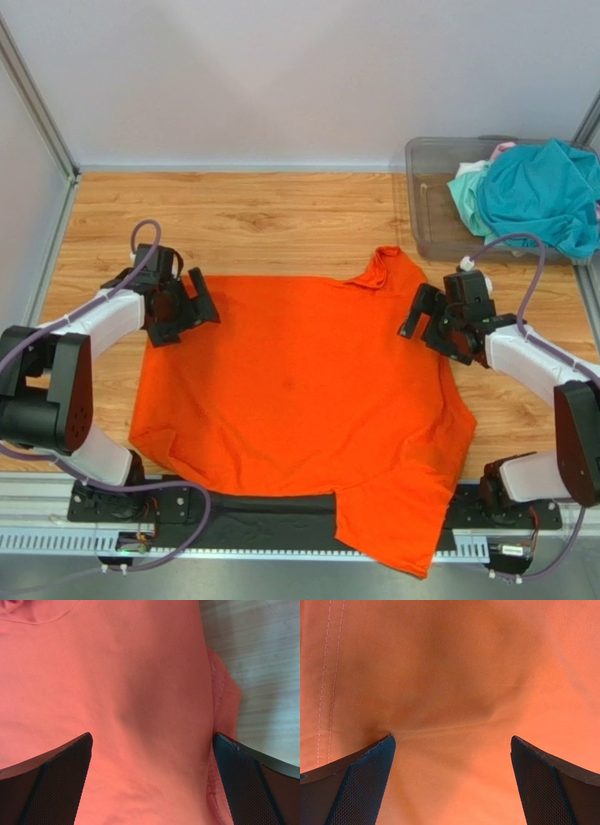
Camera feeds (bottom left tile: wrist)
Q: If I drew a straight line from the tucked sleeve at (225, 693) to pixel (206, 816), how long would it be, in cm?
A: approximately 10.8 centimeters
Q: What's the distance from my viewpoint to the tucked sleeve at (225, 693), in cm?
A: approximately 13.7 centimeters
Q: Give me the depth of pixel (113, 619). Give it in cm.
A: approximately 14.5 centimeters
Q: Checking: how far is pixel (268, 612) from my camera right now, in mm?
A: approximately 115 millimeters
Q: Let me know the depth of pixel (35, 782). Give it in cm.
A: approximately 8.0 centimeters
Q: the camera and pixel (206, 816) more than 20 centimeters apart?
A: no
